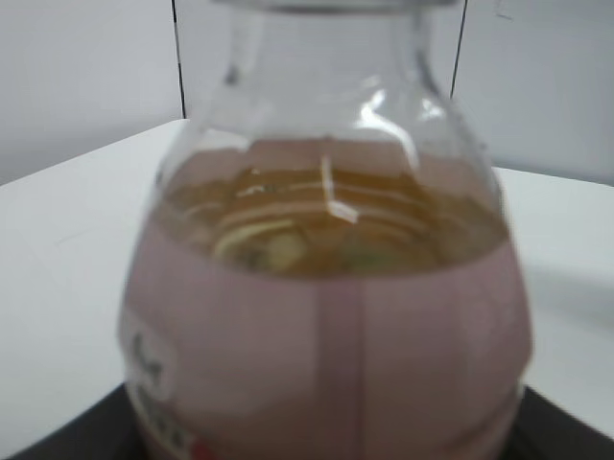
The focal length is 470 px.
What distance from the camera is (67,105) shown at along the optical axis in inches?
18.60

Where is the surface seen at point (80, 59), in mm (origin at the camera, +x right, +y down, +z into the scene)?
(-228, -156, 471)

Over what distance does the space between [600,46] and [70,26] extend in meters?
0.47

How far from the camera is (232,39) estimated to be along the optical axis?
505 mm

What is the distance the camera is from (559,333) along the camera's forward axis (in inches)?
9.78

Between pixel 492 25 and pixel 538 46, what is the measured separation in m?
0.04

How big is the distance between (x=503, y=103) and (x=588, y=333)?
0.822 ft

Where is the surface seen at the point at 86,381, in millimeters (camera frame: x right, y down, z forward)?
(-103, 76, 219)

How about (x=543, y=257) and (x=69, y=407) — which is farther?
(x=543, y=257)

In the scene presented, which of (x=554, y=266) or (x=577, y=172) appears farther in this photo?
(x=577, y=172)

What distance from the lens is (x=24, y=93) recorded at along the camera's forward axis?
437 millimetres

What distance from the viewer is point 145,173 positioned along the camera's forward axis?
432 millimetres

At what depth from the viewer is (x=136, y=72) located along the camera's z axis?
52.8 centimetres

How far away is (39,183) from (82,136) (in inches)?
4.55

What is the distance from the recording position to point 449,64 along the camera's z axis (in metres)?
0.45

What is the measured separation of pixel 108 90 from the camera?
50.5 cm

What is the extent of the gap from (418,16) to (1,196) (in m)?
0.39

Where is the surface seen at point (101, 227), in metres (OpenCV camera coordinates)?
(-0.151, 0.008, 0.342)

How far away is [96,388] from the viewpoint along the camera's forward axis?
0.22m

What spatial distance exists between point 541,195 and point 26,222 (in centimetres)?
40.2

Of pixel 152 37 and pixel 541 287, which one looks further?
pixel 152 37

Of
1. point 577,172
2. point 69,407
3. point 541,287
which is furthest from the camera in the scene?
point 577,172

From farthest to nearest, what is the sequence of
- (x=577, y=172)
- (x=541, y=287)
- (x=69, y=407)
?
1. (x=577, y=172)
2. (x=541, y=287)
3. (x=69, y=407)
